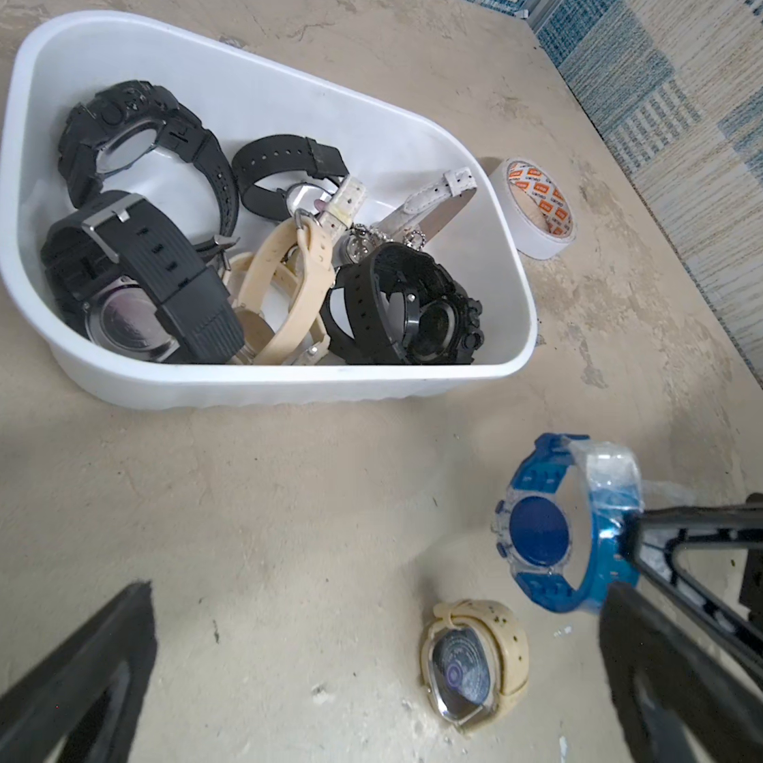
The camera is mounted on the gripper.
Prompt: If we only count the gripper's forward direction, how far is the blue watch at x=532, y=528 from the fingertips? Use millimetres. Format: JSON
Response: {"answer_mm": 71}

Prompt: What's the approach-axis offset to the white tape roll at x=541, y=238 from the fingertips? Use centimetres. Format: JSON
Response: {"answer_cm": 32.1}

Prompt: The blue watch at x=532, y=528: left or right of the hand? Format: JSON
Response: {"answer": "right"}

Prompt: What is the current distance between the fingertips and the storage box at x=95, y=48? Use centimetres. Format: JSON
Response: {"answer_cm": 22.5}

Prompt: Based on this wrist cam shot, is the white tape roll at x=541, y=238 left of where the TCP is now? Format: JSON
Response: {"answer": false}

